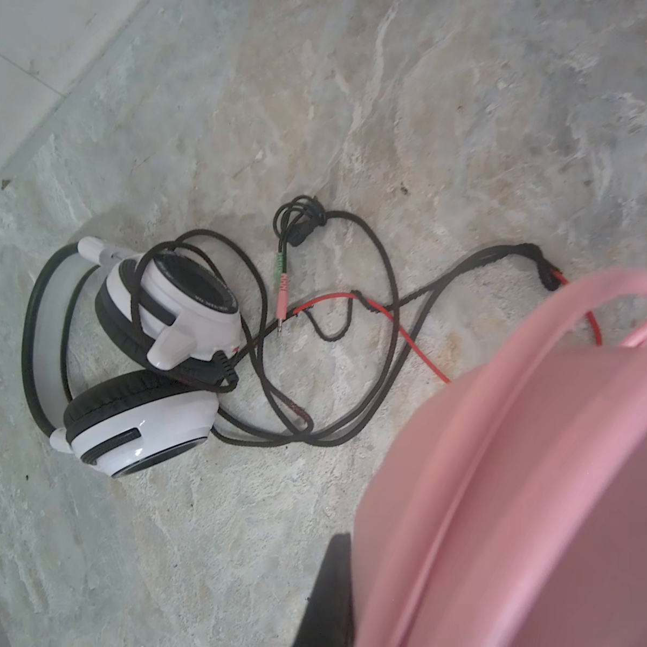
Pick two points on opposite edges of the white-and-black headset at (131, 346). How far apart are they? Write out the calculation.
Real size ≈ 12.6 cm
Endpoints: (112, 475), (142, 276)
Size in the image = √((142 - 112)² + (475 - 276)²) = 201 px
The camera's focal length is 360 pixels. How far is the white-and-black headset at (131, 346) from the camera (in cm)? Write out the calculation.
Depth = focal length · real size / size in the image = 360 · 12.6 / 201 = 22.6 cm
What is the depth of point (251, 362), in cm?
31.4
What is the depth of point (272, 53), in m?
0.304
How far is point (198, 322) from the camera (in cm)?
24.0
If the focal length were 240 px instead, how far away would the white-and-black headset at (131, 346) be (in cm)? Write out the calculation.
Depth = focal length · real size / size in the image = 240 · 12.6 / 201 = 15.0 cm
